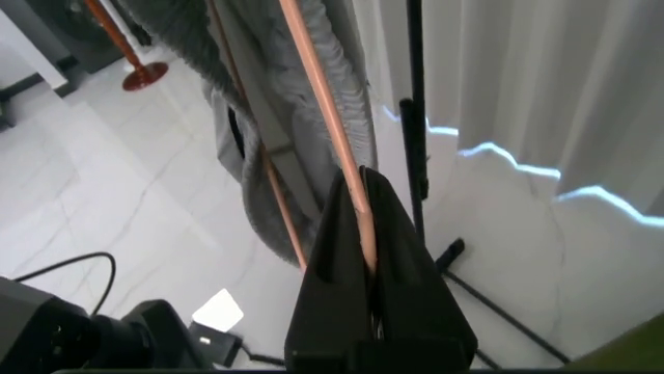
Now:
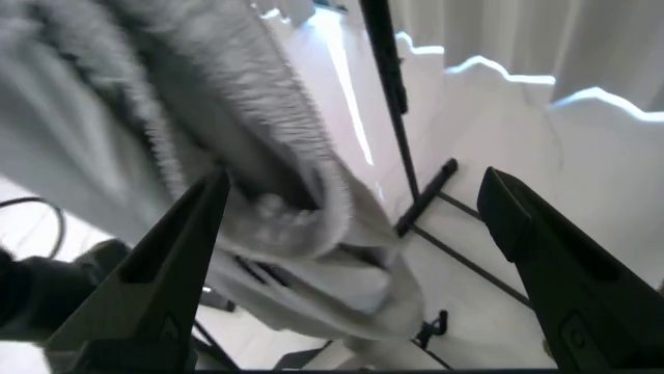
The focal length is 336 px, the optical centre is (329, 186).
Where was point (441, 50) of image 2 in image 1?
[456, 132]
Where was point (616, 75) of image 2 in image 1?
[617, 179]
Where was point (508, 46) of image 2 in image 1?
[519, 138]
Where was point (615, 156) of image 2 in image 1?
[616, 254]
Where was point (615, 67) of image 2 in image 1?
[616, 171]
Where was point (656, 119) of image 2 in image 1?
[655, 224]
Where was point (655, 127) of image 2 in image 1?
[653, 231]
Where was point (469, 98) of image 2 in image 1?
[479, 180]
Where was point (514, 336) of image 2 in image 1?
out of view
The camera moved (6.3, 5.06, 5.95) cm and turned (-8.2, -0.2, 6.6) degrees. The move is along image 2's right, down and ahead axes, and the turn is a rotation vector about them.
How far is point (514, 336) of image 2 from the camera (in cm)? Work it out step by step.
Same point in image 1: out of view, so can't triangulate
Depth by eye ≈ 87.6 cm
